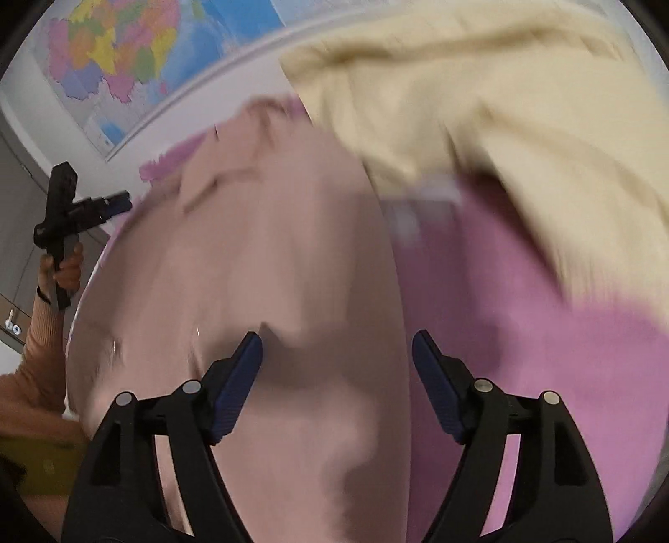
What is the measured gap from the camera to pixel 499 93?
0.347 feet

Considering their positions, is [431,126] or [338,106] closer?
[431,126]

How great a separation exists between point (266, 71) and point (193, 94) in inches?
6.34

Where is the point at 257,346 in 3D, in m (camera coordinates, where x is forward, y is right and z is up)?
(0.110, -0.035, -0.035)

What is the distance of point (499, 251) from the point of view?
0.474 feet

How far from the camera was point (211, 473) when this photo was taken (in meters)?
0.038

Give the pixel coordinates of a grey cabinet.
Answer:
[17,217]

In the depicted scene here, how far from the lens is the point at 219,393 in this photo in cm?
6.9

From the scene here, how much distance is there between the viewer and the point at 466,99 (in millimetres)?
124

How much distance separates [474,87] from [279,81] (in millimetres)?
284

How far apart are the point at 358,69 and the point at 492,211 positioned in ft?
0.593

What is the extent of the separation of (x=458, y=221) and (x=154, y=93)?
56.2 centimetres

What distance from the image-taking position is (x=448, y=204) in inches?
6.99

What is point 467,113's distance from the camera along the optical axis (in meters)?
0.124

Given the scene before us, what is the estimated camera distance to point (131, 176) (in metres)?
0.581

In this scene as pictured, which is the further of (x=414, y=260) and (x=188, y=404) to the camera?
(x=414, y=260)

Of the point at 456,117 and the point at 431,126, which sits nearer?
the point at 456,117

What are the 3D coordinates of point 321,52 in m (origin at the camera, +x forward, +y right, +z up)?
(0.185, -0.013, 0.217)

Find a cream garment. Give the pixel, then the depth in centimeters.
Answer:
[481, 105], 11.6 centimeters
